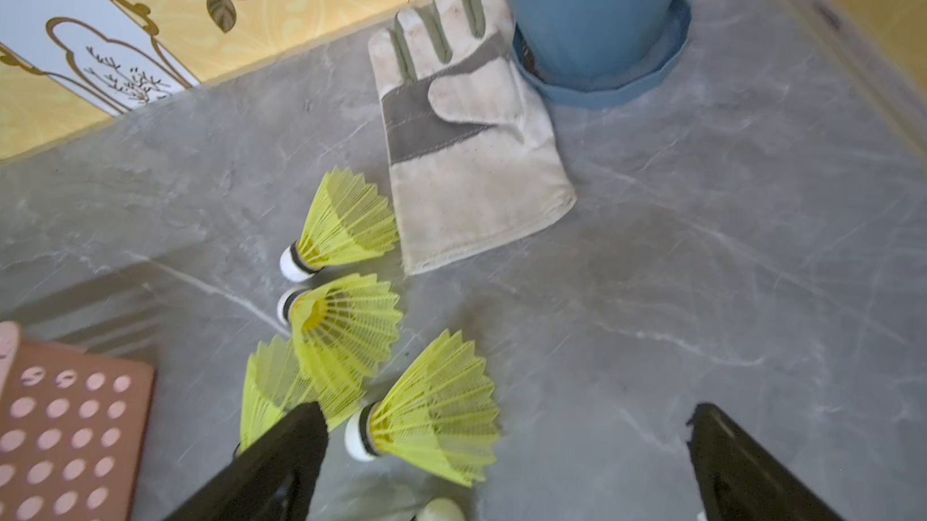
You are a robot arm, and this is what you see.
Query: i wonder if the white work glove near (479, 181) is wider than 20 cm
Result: no
